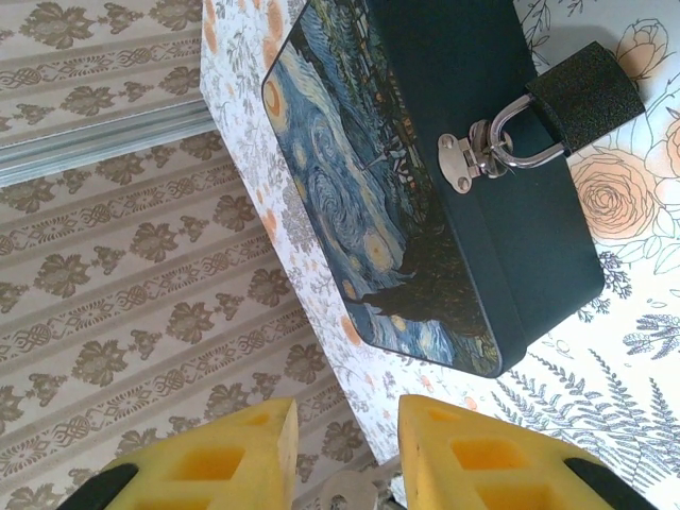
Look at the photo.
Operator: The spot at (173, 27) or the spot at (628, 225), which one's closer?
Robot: spot at (628, 225)
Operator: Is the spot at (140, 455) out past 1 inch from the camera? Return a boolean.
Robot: True
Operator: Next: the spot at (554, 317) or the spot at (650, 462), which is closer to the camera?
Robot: spot at (554, 317)
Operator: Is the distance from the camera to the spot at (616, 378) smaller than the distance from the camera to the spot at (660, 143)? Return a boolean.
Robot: False
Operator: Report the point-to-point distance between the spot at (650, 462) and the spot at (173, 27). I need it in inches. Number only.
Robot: 25.1
